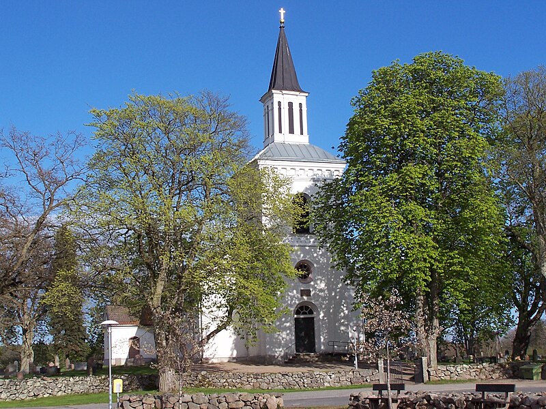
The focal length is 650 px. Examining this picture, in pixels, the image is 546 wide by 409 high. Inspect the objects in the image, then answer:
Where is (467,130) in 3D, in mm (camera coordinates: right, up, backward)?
(9109, 3462, -30375)

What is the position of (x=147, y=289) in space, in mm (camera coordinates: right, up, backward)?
(-5620, -3793, -29000)

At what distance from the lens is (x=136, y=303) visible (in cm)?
2950

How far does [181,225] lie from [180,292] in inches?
122

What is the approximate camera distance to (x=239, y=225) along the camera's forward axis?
28.6 m

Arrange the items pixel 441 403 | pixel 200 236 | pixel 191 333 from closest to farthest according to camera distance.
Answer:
pixel 441 403 → pixel 191 333 → pixel 200 236

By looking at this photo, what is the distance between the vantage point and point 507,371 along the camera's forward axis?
96.6ft

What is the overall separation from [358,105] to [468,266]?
9.89 meters

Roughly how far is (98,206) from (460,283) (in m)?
16.2

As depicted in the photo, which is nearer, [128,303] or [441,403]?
[441,403]

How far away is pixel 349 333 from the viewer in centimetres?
3794

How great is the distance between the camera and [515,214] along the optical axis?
32.6 m

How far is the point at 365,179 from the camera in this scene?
101 ft

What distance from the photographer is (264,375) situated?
28.3 metres

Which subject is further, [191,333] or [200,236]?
[200,236]

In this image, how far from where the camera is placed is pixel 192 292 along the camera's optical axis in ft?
95.6

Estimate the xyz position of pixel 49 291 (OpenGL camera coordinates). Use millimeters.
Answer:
(-9708, -3779, -28219)

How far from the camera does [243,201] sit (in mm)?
28719

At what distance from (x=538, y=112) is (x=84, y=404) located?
23.3 metres

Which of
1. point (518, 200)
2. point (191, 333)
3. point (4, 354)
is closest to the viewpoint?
point (191, 333)

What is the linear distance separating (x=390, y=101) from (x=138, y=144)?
40.6 feet

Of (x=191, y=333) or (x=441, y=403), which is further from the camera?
(x=191, y=333)

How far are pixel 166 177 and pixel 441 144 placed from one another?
12.9 metres
